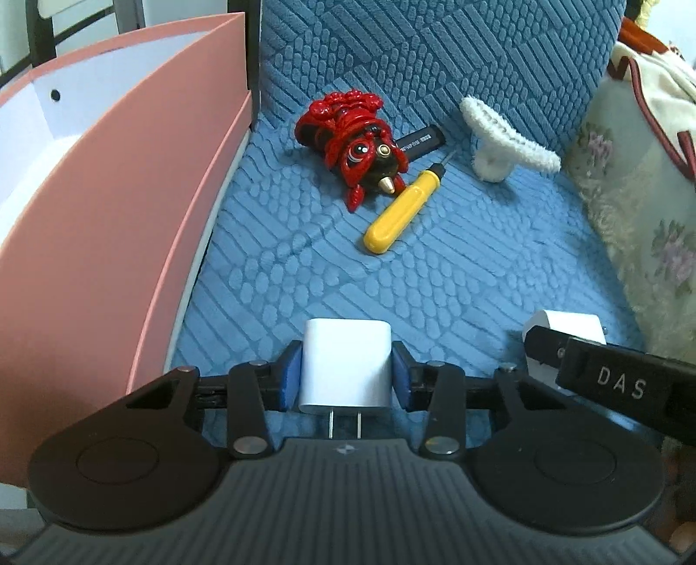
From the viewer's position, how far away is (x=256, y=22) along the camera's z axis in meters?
0.231

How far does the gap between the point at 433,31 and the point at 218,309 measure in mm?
304

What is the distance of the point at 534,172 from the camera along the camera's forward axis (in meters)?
0.327

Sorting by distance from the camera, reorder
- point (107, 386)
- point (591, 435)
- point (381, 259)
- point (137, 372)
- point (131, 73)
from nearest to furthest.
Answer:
point (591, 435) → point (107, 386) → point (137, 372) → point (381, 259) → point (131, 73)

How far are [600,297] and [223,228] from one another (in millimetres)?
324

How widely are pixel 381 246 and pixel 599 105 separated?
335 millimetres

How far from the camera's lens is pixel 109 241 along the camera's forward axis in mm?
109

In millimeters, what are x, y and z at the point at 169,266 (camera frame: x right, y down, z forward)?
(-100, -4, 165)

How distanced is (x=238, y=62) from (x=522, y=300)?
1.014 feet

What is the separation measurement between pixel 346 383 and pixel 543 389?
0.080 m

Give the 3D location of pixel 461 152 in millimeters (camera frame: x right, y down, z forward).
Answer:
(126, -132, 322)

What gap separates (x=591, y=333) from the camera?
158 millimetres

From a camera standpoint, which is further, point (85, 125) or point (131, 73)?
point (85, 125)

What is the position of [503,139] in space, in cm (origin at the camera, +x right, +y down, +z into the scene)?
(14.5, -12.4, 25.8)

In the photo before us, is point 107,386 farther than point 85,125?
No

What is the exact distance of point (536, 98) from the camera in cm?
27.5

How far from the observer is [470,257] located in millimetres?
234

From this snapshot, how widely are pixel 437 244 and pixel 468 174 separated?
113 mm

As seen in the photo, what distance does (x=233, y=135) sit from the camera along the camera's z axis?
25.1 centimetres

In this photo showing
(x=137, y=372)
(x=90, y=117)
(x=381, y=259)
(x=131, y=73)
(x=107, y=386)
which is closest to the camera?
(x=107, y=386)

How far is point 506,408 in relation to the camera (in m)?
0.071

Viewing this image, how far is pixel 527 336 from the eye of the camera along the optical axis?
0.173 metres
